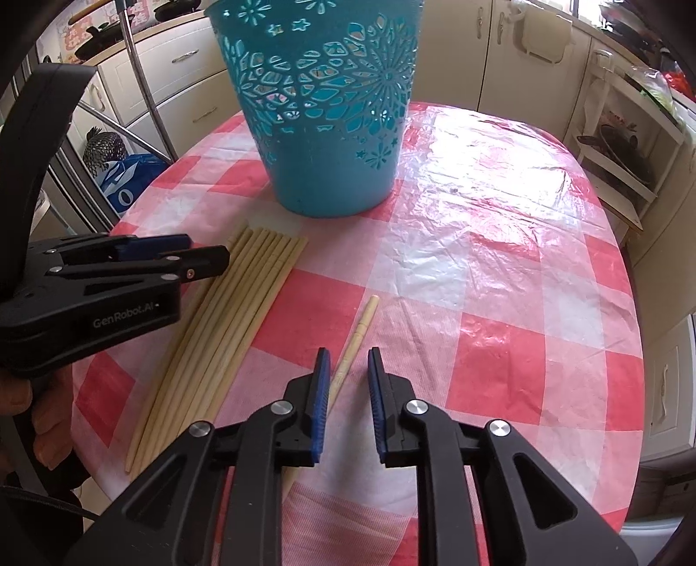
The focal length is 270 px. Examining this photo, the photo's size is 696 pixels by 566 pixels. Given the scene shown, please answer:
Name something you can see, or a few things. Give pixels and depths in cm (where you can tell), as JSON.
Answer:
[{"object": "teal plastic basket", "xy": [326, 130], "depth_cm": 12.3}, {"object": "single chopstick", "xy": [363, 323], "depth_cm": 14.2}, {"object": "blue bag", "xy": [125, 178]}, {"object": "round table", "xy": [500, 260], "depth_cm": 15.9}]

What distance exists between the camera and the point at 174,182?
23.2 cm

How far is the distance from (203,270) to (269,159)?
0.271ft

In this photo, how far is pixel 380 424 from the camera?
7.5 cm

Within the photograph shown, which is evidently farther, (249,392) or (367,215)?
(367,215)

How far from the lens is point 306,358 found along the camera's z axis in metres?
0.13

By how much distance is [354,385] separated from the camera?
12.4cm

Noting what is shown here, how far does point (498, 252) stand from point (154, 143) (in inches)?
48.19

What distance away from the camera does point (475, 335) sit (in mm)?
133

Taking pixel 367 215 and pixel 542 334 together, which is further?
pixel 367 215

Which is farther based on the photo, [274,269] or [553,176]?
[553,176]

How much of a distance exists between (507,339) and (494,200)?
0.406 ft

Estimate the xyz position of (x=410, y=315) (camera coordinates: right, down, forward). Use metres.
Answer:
(0.033, 0.013, 0.143)

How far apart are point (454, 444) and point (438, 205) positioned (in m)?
0.17

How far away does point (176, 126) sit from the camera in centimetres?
81.4

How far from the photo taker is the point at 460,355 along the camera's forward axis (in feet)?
0.42

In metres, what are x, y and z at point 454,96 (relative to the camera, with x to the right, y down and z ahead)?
(0.414, -0.777, 0.792)

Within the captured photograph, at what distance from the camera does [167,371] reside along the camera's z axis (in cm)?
12.8
